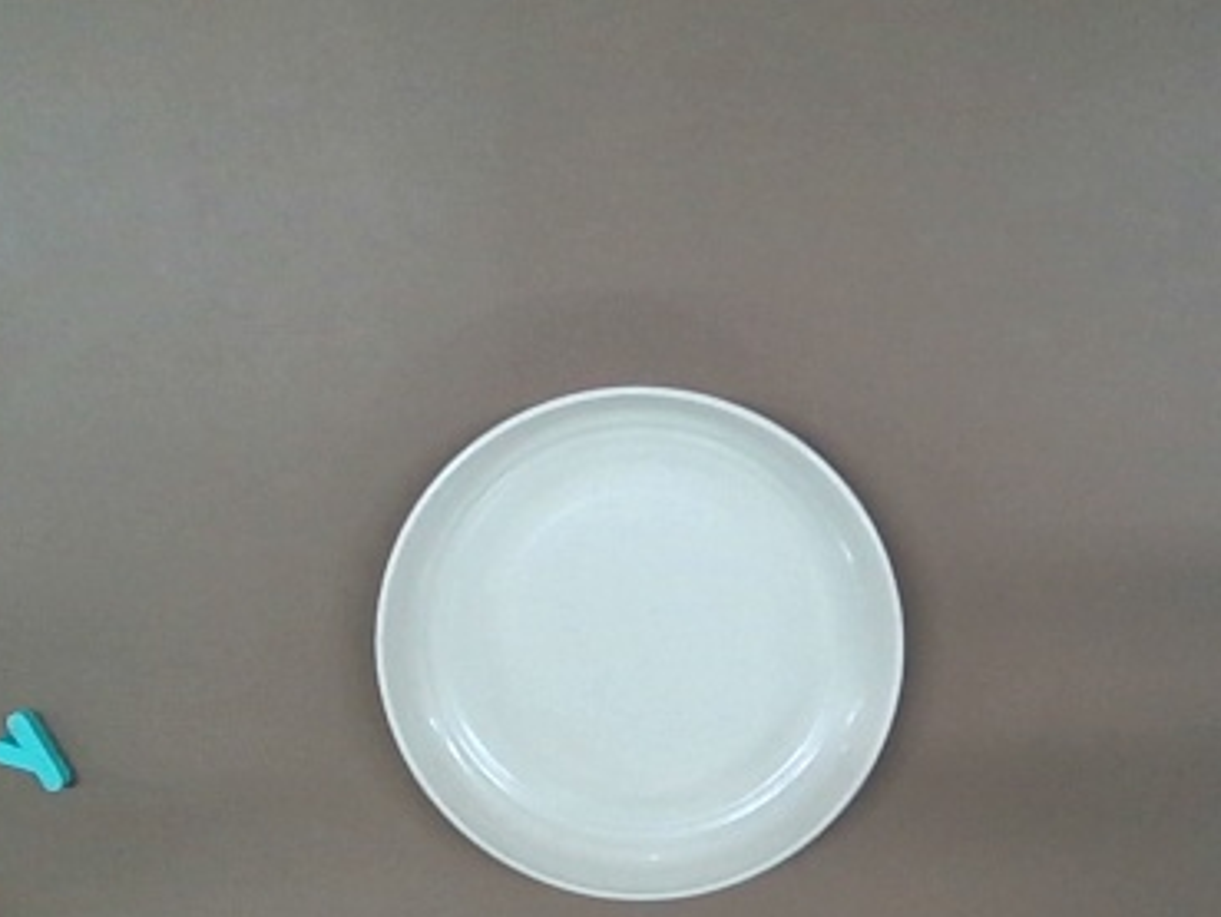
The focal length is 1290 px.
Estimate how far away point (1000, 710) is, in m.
0.510
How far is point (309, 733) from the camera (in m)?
0.515
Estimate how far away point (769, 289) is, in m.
0.482
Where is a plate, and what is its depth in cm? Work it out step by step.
Position in the image: (643, 627)
Edge pixels: (378, 643), (901, 643)
Size in the image = 901 − 378 = 523 px
Actual size ≈ 19.7 cm
Depth = focal length × actual size / size in the image = 1290 × 19.7 / 523 = 48.6 cm
